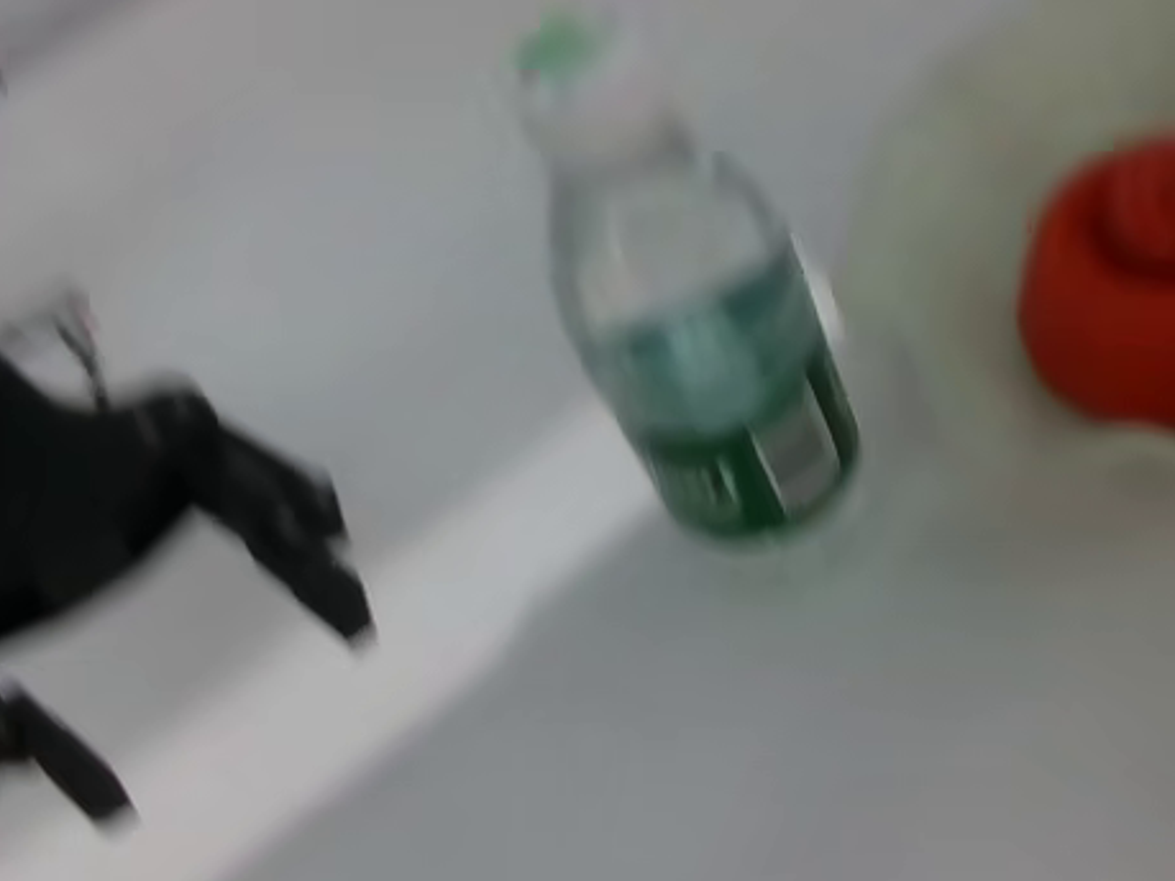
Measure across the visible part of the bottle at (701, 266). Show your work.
True size ≈ 5.7 cm
Endpoints: (564, 316), (790, 234)
Apparent size = √((790 - 564)² + (316 - 234)²) = 240 px
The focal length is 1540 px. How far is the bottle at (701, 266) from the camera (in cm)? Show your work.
Depth = focal length · true size / apparent size = 1540 · 5.7 / 240 = 36.6 cm
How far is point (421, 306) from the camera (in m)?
0.554
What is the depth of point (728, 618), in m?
0.443
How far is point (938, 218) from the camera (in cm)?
45.7
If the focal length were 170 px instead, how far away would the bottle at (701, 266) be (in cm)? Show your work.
Depth = focal length · true size / apparent size = 170 · 5.7 / 240 = 4.0 cm
